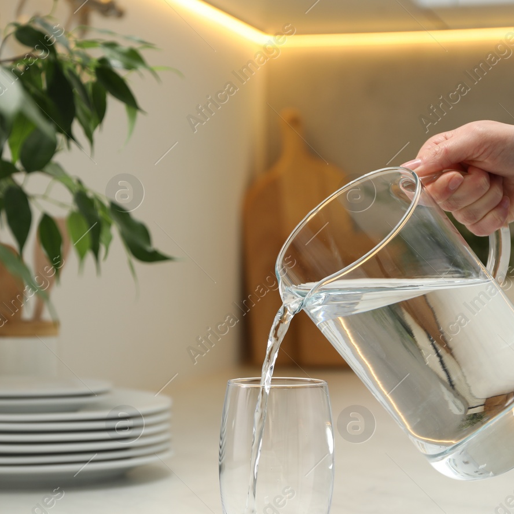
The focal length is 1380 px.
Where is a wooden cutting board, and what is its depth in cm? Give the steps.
Location: (268, 239)
Endpoints: (278, 361), (289, 109)
Apparent span = √((289 − 278)² + (361 − 109)²) = 252 px
True span ≈ 42.8 cm
Distance from the camera = focal length × true span ÷ apparent span = 1380 × 42.8 ÷ 252 = 234.4 cm
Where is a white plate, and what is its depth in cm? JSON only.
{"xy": [32, 472], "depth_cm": 122.9}
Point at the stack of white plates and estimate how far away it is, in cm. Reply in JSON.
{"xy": [35, 432], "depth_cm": 125.3}
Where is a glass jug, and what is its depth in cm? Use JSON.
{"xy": [426, 323], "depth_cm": 95.9}
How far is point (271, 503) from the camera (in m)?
1.007
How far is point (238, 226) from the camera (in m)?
2.366
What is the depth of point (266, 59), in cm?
248.7
